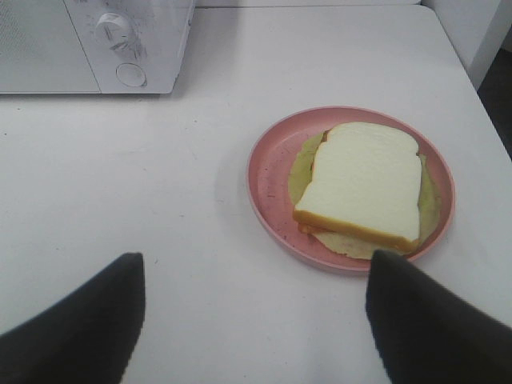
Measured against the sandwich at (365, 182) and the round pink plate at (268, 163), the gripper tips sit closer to the sandwich.
